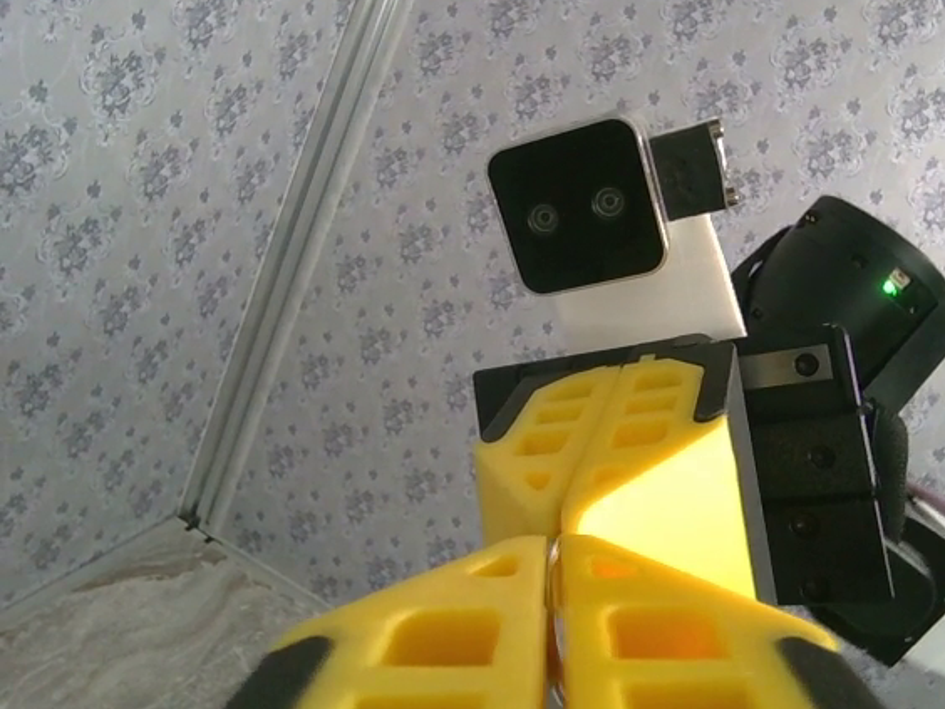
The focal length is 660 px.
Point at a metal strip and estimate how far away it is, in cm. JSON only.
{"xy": [371, 34], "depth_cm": 68.4}
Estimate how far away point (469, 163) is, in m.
0.704
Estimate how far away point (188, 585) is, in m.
0.702
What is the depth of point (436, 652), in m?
0.073
